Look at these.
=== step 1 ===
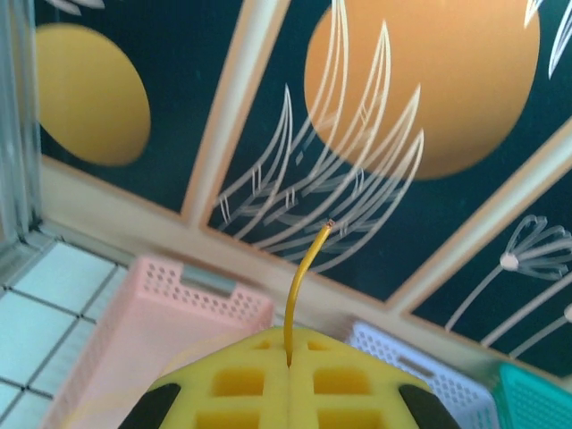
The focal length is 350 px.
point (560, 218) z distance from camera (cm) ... 42.5
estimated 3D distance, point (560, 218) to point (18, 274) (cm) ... 71.5
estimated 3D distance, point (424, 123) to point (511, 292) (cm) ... 30.1
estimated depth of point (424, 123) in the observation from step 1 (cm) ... 38.7
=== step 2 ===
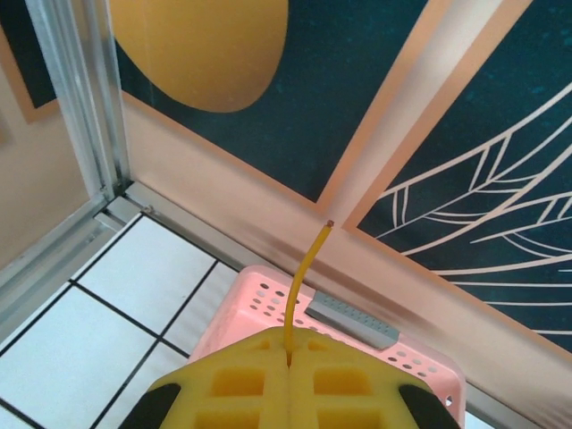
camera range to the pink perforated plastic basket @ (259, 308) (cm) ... 33.7
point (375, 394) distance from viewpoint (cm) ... 6.2
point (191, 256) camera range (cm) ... 38.3
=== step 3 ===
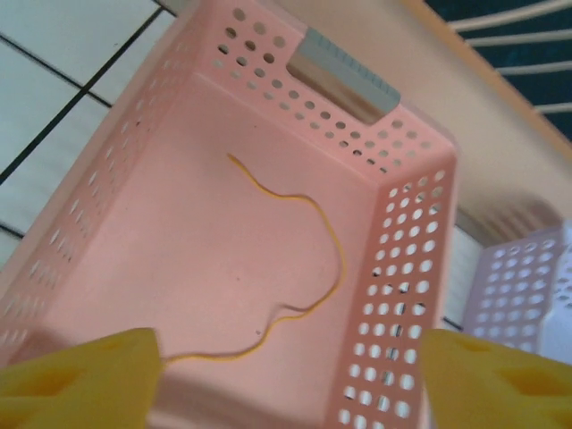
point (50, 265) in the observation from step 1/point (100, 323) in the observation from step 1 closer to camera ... point (100, 323) in the observation from step 1
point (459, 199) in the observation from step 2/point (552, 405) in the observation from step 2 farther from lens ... point (552, 405) in the observation from step 2
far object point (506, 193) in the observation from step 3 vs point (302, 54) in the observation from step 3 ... point (506, 193) in the observation from step 3
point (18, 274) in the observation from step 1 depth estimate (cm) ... 48.8
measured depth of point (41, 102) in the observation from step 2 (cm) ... 30.7
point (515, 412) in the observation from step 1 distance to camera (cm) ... 55.4
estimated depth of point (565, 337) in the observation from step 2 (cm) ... 28.8
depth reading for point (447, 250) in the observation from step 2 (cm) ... 28.5
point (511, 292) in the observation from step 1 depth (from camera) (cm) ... 50.8
